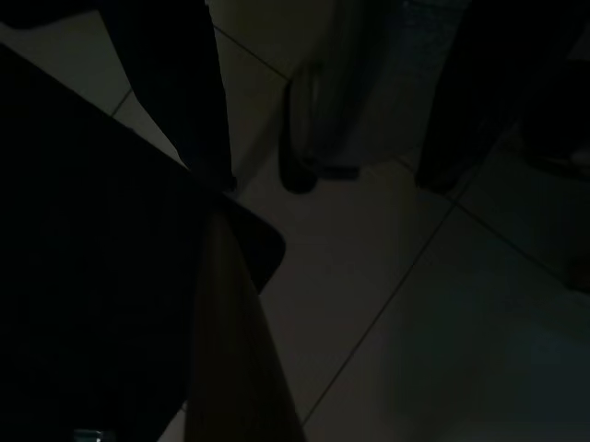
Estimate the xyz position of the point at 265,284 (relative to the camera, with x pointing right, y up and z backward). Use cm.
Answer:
(-5.3, -10.0, -64.9)

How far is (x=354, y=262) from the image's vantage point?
2.134ft

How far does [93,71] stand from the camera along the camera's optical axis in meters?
0.619

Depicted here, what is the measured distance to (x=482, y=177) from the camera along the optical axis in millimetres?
651

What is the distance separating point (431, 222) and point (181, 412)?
58.3 centimetres

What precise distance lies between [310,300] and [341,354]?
0.117m

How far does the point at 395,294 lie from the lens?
2.167 feet

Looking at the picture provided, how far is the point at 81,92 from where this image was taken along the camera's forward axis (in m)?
0.621

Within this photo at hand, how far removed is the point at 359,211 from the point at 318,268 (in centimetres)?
12.4

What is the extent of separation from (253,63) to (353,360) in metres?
0.554

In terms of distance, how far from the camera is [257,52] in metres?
0.614

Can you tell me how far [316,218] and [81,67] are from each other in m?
0.479

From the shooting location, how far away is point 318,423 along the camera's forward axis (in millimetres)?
680

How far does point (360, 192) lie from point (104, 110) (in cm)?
46.5

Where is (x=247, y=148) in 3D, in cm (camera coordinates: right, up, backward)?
(-8.2, 13.5, -62.7)

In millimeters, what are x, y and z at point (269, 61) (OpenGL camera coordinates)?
(-44, 282, -616)

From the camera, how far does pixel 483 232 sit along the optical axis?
65.9 centimetres

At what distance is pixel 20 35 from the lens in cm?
61.3
